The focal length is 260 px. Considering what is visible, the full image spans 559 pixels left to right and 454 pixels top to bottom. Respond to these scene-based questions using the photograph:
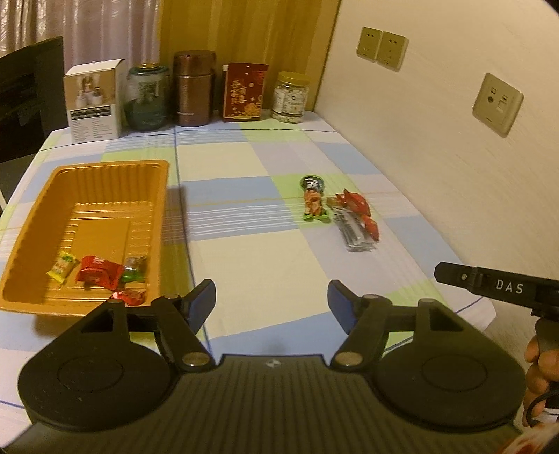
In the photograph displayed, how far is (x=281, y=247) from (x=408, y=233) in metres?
0.25

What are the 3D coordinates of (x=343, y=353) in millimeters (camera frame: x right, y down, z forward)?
(20, 36, 63)

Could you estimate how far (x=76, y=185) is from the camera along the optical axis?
344 mm

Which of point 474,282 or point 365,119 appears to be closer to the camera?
point 474,282

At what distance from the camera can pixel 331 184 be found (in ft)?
1.70

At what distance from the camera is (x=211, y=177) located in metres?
0.47

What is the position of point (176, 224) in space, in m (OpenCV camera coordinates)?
(-0.142, 0.005, 0.375)

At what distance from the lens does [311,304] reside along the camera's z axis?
1.022 feet

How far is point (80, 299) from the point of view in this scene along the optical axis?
0.25 metres

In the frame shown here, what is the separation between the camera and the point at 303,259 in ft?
1.19

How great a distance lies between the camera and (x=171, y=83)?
1.832ft

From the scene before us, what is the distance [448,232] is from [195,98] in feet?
2.12

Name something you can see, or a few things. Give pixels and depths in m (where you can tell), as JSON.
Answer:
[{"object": "white box", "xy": [93, 101], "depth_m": 0.445}, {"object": "brown canister", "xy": [194, 89], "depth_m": 0.558}, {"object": "yellow-lidded jar", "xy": [292, 98], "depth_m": 0.665}, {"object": "red box", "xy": [245, 92], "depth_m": 0.614}, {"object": "orange tray", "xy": [42, 224]}, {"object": "silver packet", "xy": [353, 232], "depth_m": 0.389}]

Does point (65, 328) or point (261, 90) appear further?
point (261, 90)

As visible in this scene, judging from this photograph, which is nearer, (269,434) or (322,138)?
(269,434)

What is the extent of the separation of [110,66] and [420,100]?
0.68 m

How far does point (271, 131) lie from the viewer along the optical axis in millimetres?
656

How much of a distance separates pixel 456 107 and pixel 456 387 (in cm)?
51.6
